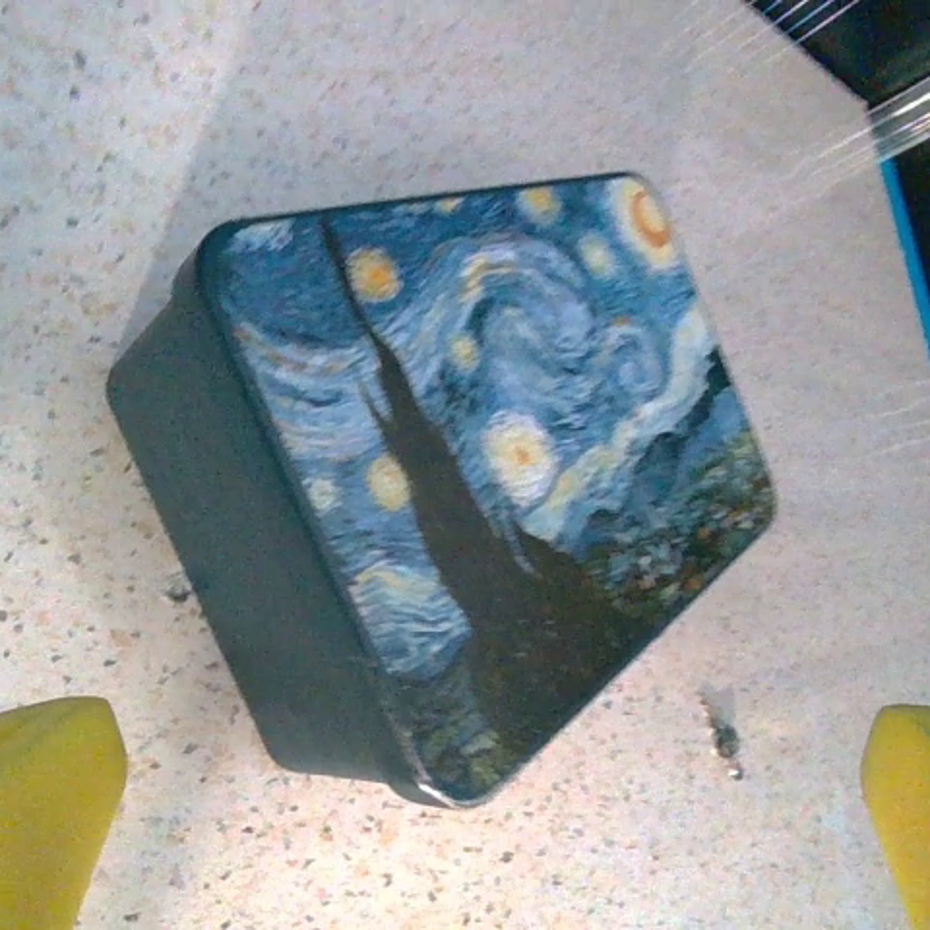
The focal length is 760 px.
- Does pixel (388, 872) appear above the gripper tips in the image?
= no
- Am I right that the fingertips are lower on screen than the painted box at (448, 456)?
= yes
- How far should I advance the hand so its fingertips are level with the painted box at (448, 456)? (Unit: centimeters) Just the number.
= 8.4
